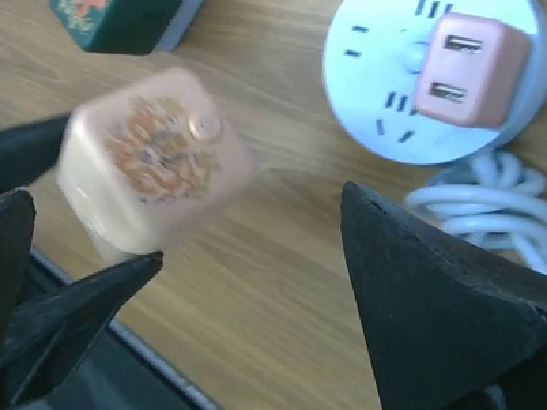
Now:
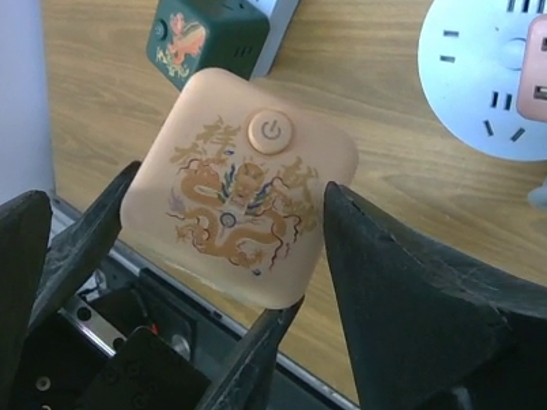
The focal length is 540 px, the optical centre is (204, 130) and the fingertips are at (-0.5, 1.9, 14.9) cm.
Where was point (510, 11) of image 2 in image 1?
[418, 15]
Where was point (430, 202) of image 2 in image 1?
[314, 199]
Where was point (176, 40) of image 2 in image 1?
out of view
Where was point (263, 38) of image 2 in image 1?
[174, 8]
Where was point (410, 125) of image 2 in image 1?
[306, 120]
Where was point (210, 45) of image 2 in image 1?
[118, 1]
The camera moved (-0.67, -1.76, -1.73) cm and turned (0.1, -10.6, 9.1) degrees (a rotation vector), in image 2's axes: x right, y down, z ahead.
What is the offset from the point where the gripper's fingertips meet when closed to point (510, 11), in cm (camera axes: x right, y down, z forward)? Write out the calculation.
In image 1: (418, 15)
Lens distortion: small
Corrected for the turn = (418, 15) rotated by (-0.1, 10.6, -9.1) degrees = (520, -39)
Parallax in y = -39 - 11 = -50 px
Pixels from centre = -39 - 130 = -169 px
Depth = (focal length * move down - pixels from centre * move ahead) / parallax = (540 * (-1.76) - (-169) * (-1.73)) / (-50) = (-950.4 - 292.37) / (-50) = -1242.77 / (-50) = 24.9 cm
Right of the camera ~ 14.4 cm
Down from the camera ~ -5.5 cm
From the fingertips = (right, down, depth) - fingertips = (14.4, -5.5, 24.9) - (-0.5, 1.9, 14.9) = (14.9, -7.4, 10.0) cm
Between the fingers? no
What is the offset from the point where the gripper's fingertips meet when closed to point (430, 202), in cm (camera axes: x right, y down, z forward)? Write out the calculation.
In image 1: (314, 199)
Lens distortion: small
Corrected for the turn = (314, 199) rotated by (-0.1, 10.6, -9.1) degrees = (434, 176)
Parallax in y = 176 - 202 = -26 px
Pixels from centre = 176 - 130 = 46 px
Depth = (focal length * move down - pixels from centre * move ahead) / parallax = (540 * (-1.76) - 46 * (-1.73)) / (-26) = (-950.4 - (-79.58)) / (-26) = -870.82 / (-26) = 33.5 cm
Right of the camera ~ 14.2 cm
Down from the camera ~ 4.5 cm
From the fingertips = (right, down, depth) - fingertips = (14.2, 4.5, 33.5) - (-0.5, 1.9, 14.9) = (14.7, 2.6, 18.6) cm
Between the fingers? no
